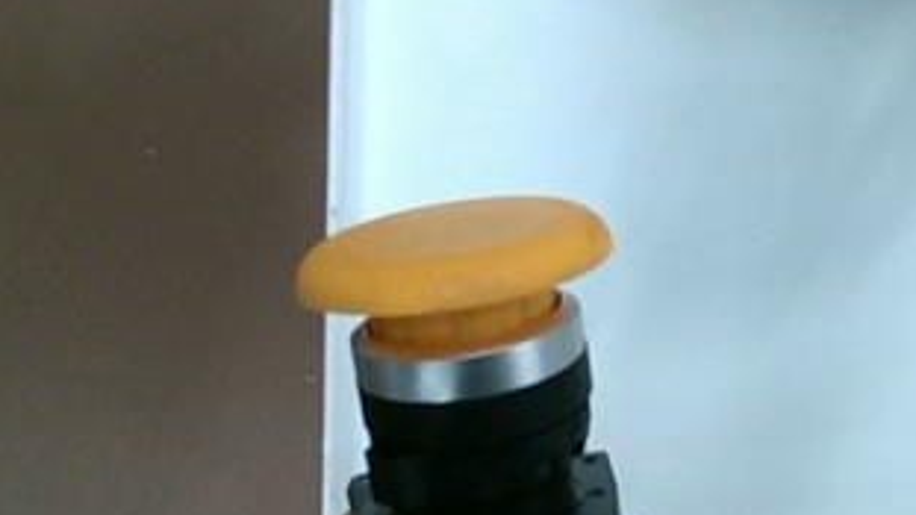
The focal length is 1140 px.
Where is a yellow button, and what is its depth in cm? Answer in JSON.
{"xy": [452, 278], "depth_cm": 14.2}
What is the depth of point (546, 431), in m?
0.146
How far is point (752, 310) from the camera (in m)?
0.260
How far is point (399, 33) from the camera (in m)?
0.227
